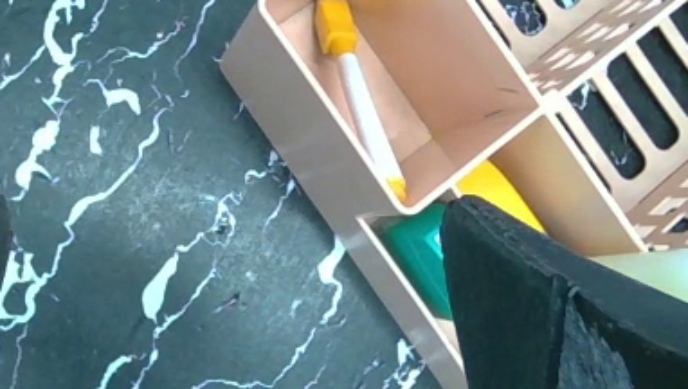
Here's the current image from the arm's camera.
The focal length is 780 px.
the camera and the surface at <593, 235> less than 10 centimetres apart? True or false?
False.

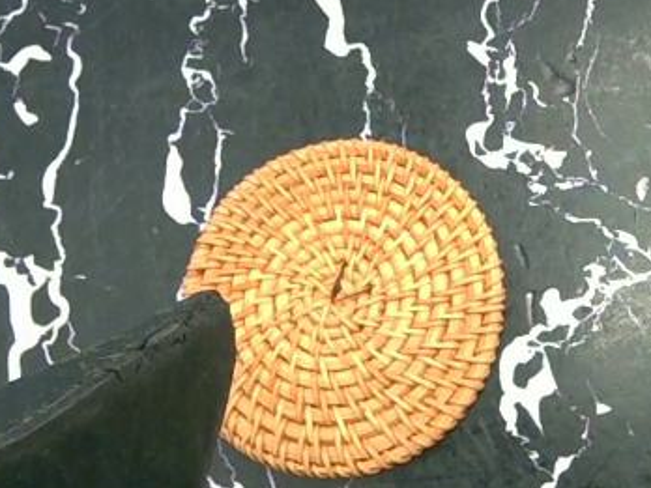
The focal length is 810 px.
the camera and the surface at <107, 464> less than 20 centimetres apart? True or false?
True.

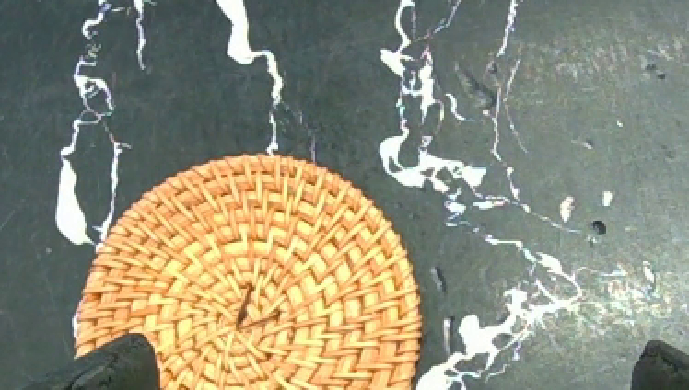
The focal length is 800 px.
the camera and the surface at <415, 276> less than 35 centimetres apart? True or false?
True.

